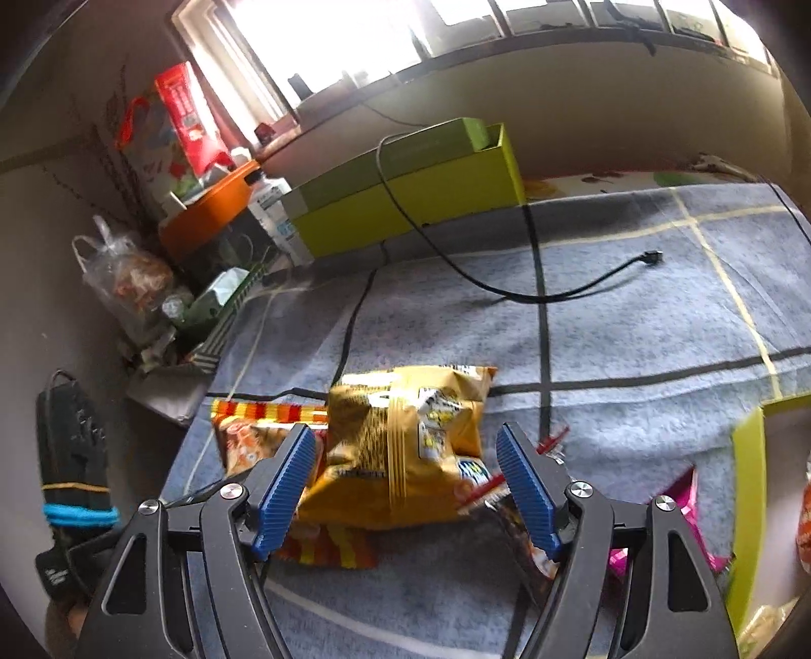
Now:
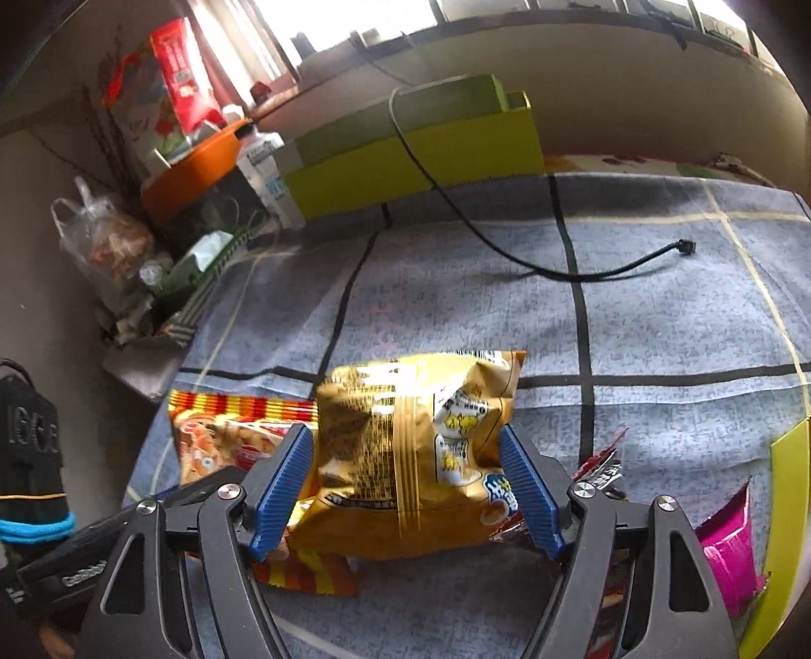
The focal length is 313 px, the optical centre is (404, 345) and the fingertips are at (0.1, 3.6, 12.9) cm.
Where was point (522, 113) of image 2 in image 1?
[494, 151]
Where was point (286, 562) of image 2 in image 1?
[317, 539]
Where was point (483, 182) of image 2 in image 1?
[466, 218]
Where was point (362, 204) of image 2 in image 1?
[362, 243]
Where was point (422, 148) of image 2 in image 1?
[407, 193]
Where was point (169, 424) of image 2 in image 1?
[210, 430]
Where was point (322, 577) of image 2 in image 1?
[345, 552]
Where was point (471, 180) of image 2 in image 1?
[455, 216]
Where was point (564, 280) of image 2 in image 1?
[532, 302]
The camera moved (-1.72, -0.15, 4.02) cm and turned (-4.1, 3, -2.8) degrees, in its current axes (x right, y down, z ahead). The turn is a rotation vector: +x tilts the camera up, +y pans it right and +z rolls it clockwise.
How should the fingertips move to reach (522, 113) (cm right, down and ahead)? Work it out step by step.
In image 1: (494, 151)
Lens distortion: too large to triangulate
Depth by eye ≈ 18.3 cm
Right of the camera ≈ 9.3 cm
Down from the camera ≈ -18.2 cm
From the fingertips = (right, down, depth) - fingertips = (9.3, -18.2, 18.3) - (0.1, 3.6, 12.9) = (9.2, -21.8, 5.4) cm
Would closing now pinch that exact spot? no
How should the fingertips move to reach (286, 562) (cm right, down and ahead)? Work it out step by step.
In image 1: (317, 539)
Lens distortion: too large to triangulate
Depth by eye ≈ 11.2 cm
Right of the camera ≈ -5.5 cm
Down from the camera ≈ 10.1 cm
From the fingertips = (right, down, depth) - fingertips = (-5.5, 10.1, 11.2) - (0.1, 3.6, 12.9) = (-5.6, 6.5, -1.7) cm
Would closing now pinch that exact spot? no
